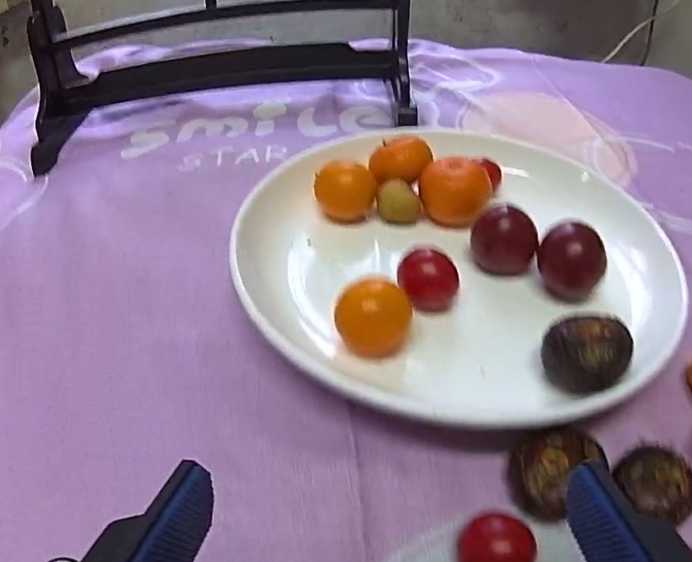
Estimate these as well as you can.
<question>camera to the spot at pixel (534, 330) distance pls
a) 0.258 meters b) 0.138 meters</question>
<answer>a) 0.258 meters</answer>
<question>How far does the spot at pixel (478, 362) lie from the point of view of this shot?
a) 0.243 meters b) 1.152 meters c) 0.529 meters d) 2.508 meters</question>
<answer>a) 0.243 meters</answer>
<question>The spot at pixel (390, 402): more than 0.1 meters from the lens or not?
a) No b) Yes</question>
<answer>b) Yes</answer>
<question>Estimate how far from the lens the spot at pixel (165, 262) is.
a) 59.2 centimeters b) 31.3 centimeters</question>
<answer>b) 31.3 centimeters</answer>
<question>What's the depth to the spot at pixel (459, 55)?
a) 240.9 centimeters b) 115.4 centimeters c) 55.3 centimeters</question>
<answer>c) 55.3 centimeters</answer>
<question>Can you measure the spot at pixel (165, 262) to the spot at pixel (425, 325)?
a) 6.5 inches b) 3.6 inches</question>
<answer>a) 6.5 inches</answer>
